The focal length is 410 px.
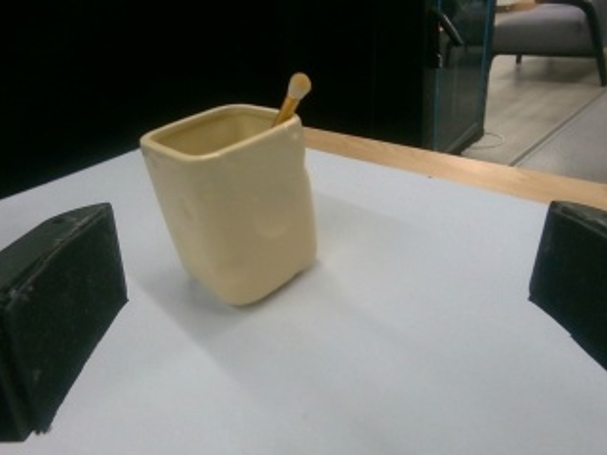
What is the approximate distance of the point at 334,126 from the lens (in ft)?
5.187

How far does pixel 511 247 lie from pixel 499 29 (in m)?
3.472

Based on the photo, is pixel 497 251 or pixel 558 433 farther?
pixel 497 251

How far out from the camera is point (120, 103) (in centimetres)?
94.2

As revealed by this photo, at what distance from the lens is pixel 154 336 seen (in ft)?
0.872

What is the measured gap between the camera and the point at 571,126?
7.479 ft

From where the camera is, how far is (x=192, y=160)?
21.7 centimetres

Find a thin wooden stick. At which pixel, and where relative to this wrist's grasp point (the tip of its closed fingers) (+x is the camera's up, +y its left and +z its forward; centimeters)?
(293, 95), offset (8.8, 1.4, 14.2)

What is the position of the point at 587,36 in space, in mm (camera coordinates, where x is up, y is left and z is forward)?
(1319, -1960, 2859)

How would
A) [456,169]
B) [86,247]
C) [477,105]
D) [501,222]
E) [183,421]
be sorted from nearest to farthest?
1. [86,247]
2. [183,421]
3. [501,222]
4. [456,169]
5. [477,105]

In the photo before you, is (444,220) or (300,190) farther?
(444,220)

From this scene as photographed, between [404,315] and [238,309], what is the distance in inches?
4.30

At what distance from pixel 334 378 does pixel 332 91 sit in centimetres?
142.2

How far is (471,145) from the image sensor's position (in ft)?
7.142

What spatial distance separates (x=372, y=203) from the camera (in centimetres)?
37.9

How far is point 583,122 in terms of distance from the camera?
2.309m

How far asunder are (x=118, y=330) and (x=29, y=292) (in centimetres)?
23.6

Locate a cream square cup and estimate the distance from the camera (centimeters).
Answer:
(236,201), 23.4 centimeters

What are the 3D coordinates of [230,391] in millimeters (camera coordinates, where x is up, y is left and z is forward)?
(-89, 40, 222)
